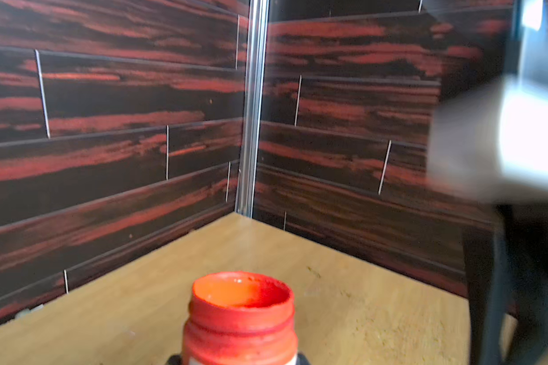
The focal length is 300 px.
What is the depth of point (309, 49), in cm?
68.4
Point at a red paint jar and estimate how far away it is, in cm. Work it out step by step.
Position in the image: (239, 341)
Edges: (182, 356), (295, 363)
Apparent size = √((295 − 182)² + (363 − 356)²) = 113 px
Real size ≈ 2.9 cm
Distance from the camera = focal length × real size ÷ apparent size = 300 × 2.9 ÷ 113 = 7.7 cm
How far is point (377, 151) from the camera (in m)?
0.646
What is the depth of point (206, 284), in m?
0.085
